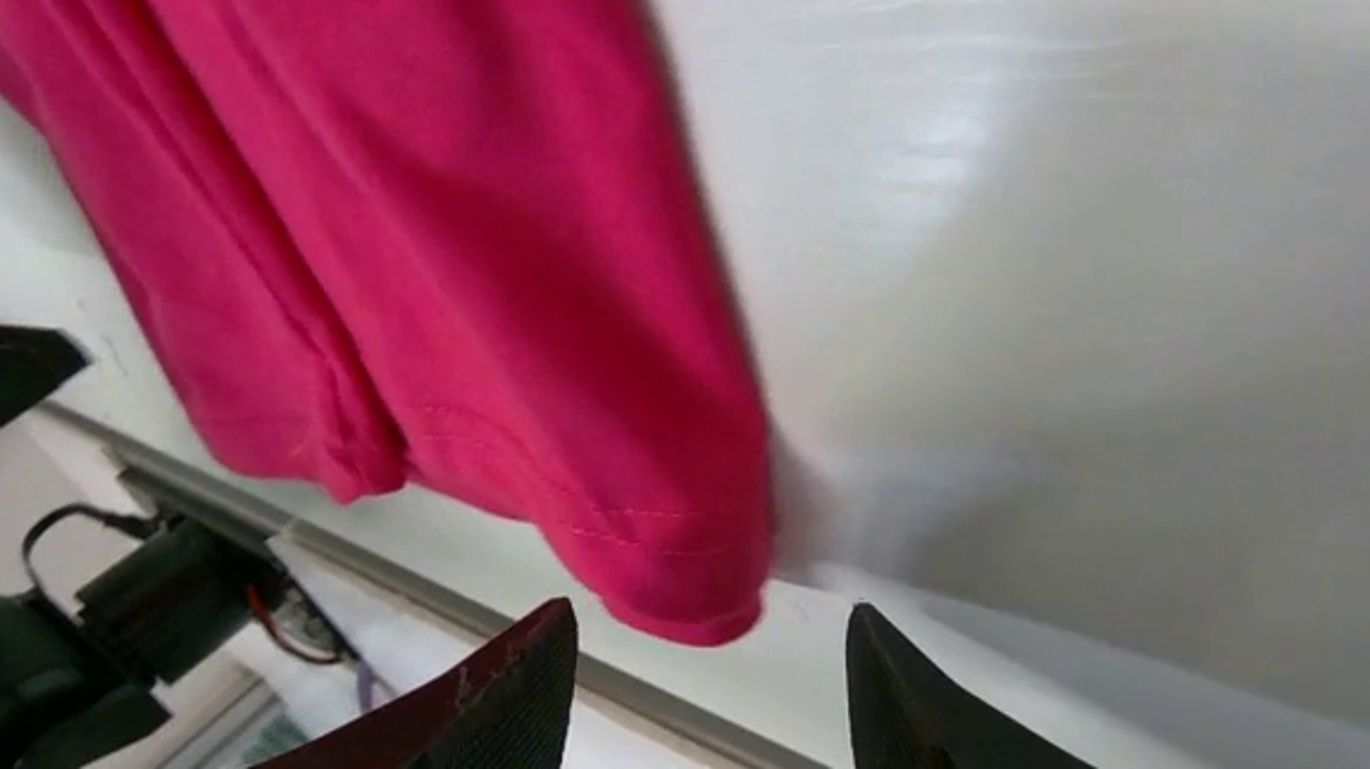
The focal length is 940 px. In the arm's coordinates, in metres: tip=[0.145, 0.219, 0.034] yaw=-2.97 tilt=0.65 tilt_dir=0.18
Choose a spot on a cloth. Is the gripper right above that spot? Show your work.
Cloth: at (377, 172)
Spot straight below the gripper: (764, 561)
Gap right in the picture ≈ -0.063 m
Gap up in the picture ≈ 0.054 m
Picture right, in the arm's axes = (cos(yaw), sin(yaw)) = (cos(-2.97), sin(-2.97)) = (-0.985, -0.171)
Picture up, in the arm's axes = (-sin(yaw), cos(yaw)) = (0.171, -0.985)
Move = gap right * picture right + gap up * picture up = -0.063 * (-0.985, -0.171) + 0.054 * (0.171, -0.985) = (0.071, -0.042) m
New position = tip + move = (0.145, 0.219) + (0.071, -0.042) = (0.216, 0.177) m
Length of the move = sqrt(0.071^2 + (-0.042)^2) = 0.082 m
Lined up (within 0.02 m)? 0.082 >= 0.02, so no
